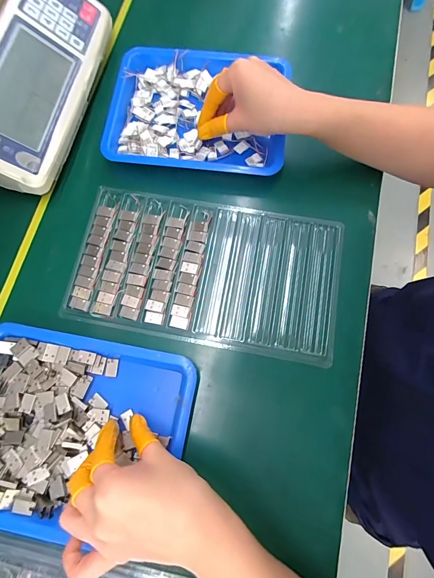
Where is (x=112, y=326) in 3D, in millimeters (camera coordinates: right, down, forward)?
(-114, 40, 341)

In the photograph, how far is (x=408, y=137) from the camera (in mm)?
324

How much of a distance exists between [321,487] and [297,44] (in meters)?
0.564

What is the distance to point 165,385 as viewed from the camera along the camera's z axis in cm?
32.4

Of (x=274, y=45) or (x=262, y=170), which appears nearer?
(x=262, y=170)

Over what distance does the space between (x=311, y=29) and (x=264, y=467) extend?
22.14 inches

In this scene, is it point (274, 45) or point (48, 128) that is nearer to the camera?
point (48, 128)

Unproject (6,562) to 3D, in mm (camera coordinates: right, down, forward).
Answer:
(-180, 235, 268)

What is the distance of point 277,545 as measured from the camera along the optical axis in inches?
11.32

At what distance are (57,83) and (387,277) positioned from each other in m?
1.092

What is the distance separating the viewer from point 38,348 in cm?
31.6

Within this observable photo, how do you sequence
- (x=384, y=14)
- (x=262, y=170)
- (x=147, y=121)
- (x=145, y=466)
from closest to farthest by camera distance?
(x=145, y=466)
(x=262, y=170)
(x=147, y=121)
(x=384, y=14)

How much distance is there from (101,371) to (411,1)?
2047 mm

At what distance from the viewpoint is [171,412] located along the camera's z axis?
31.7 cm

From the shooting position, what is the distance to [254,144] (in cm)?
39.0

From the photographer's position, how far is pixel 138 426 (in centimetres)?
28.2

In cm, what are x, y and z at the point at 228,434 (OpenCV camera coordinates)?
(1.2, 15.1, 32.4)

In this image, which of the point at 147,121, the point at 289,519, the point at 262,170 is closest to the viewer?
the point at 289,519

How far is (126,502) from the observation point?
0.213 metres

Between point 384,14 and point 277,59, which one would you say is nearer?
point 277,59

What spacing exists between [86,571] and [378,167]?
0.460m

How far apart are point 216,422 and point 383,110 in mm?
363

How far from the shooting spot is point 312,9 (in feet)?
1.441
